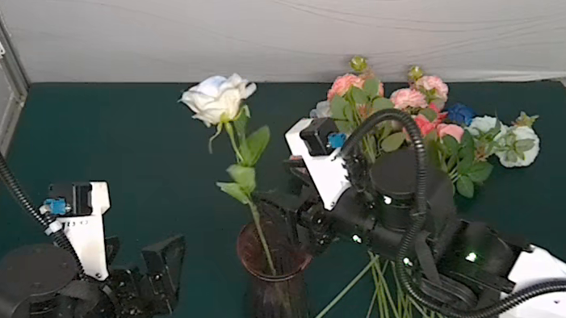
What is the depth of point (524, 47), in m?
1.219
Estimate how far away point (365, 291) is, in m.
0.926
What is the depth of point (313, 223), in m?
0.613
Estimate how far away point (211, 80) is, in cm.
68.3
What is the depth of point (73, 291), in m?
0.443
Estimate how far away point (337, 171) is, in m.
0.606
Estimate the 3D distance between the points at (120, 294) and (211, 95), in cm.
24.3
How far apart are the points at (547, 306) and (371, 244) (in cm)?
17.3
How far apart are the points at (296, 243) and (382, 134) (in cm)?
48.8
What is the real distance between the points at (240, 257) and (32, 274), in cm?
33.2
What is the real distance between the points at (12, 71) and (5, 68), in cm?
1.5
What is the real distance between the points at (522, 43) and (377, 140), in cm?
40.4
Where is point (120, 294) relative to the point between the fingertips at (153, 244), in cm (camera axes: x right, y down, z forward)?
-1.0, 2.8, -9.8
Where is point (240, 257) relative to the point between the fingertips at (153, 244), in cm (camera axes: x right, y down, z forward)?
8.9, 3.3, 9.2
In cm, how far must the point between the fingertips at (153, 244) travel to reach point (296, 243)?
15.8
